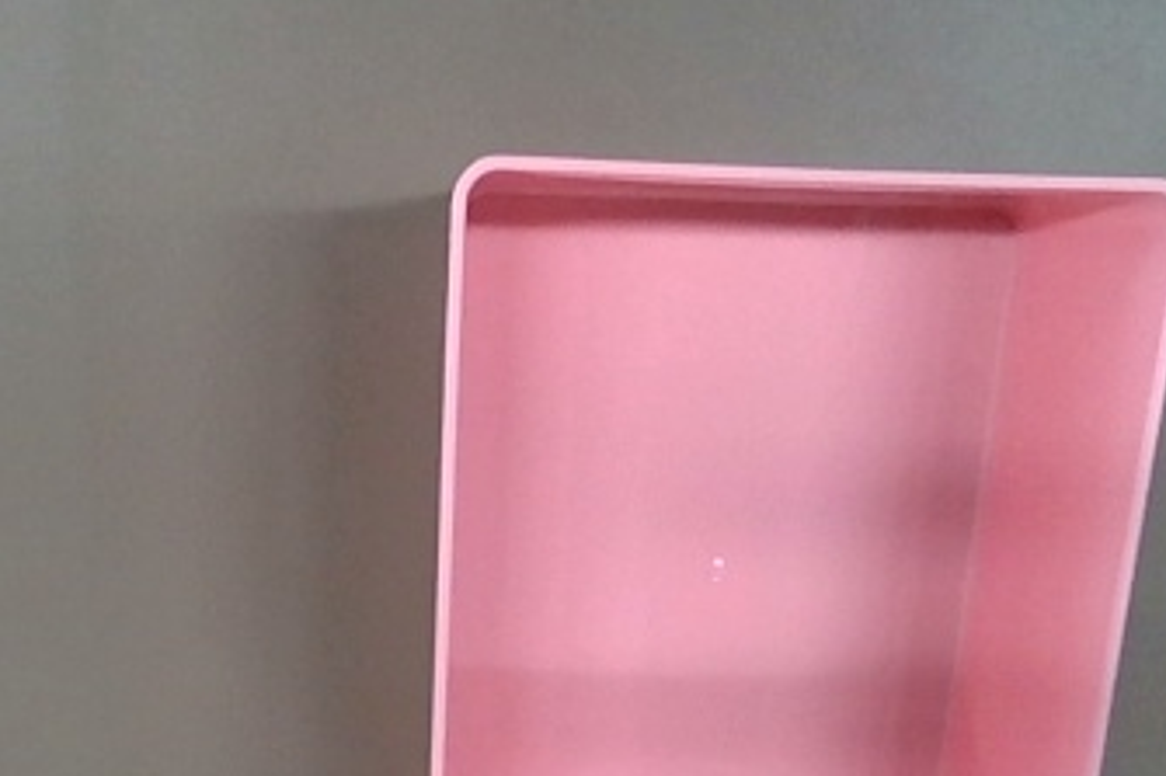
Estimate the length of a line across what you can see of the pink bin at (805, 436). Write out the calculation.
Actual size ≈ 25.2 cm
Edges: (441, 599), (1122, 625)
Apparent size = √((1122 - 441)² + (625 - 599)²) = 681 px
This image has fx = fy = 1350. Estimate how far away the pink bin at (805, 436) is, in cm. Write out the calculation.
Depth = focal length · actual size / apparent size = 1350 · 25.2 / 681 = 50.0 cm
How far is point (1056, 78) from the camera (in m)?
0.515
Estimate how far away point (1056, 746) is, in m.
0.495
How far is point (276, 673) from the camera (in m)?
0.568
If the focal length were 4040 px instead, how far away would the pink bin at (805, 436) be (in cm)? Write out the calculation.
Depth = focal length · actual size / apparent size = 4040 · 25.2 / 681 = 149.5 cm
